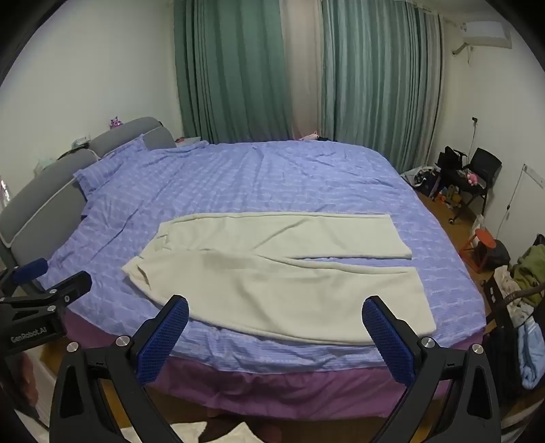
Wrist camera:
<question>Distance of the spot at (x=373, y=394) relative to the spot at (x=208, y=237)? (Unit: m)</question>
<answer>0.710 m.</answer>
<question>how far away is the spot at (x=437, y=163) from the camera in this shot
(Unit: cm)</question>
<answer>192.1 cm.</answer>
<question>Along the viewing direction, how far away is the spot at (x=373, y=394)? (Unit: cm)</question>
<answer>38.3 cm.</answer>
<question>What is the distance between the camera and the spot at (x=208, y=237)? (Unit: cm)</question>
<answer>70.6 cm.</answer>
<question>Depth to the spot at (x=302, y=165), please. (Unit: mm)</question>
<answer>1178 mm.</answer>
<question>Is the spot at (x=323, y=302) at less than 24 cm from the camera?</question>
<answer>No.</answer>
